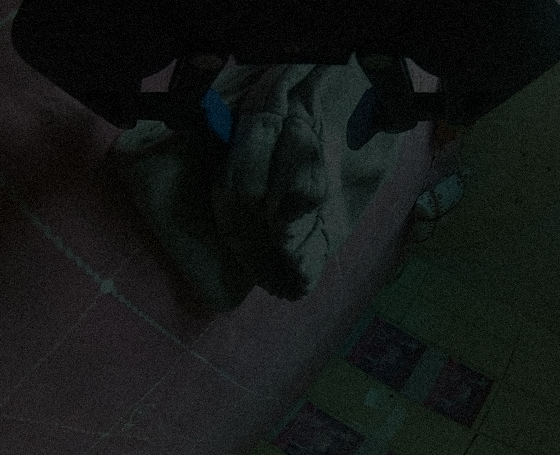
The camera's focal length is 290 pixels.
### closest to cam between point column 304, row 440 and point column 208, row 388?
Point column 208, row 388.

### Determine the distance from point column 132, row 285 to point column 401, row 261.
152.7 cm.

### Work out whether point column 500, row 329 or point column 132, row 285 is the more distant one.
Point column 500, row 329.

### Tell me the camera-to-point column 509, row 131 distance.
93.3 cm.

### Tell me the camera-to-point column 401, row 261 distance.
148.1 cm.

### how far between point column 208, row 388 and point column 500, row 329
214.9 cm.

